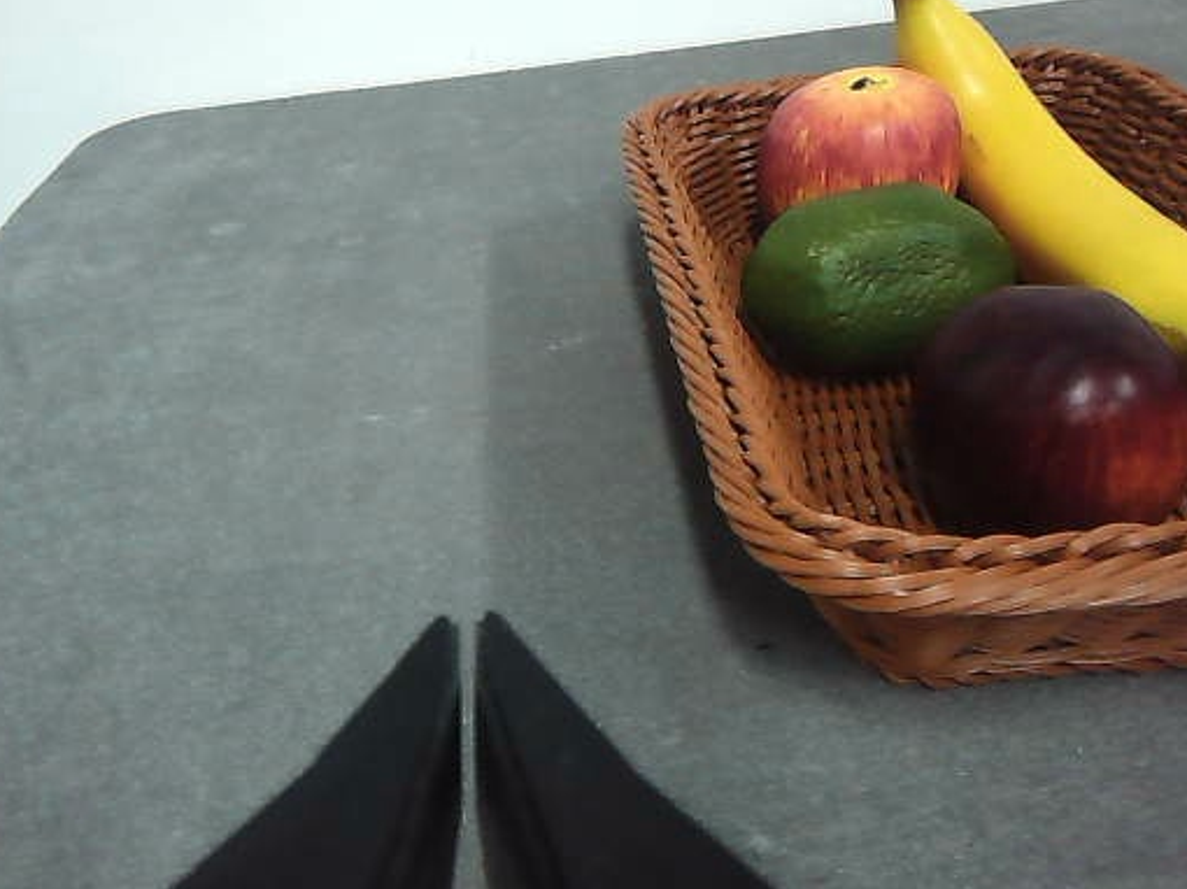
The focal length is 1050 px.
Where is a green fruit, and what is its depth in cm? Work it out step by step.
Location: (857, 273)
Edge pixels: (768, 350), (958, 200)
Size in pixels = sqrt((958 - 768)**2 + (350 - 200)**2) = 242 px
Real size ~ 7.2 cm
Depth = focal length * real size / size in pixels = 1050 * 7.2 / 242 = 31.2 cm
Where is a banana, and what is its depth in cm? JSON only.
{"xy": [1074, 226], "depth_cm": 32.9}
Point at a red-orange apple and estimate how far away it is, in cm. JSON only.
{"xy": [866, 124], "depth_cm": 35.4}
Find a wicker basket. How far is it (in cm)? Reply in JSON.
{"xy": [941, 610], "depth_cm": 19.7}
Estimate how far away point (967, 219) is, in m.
0.320
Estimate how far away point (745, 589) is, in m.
0.283
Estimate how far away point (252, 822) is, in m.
0.080
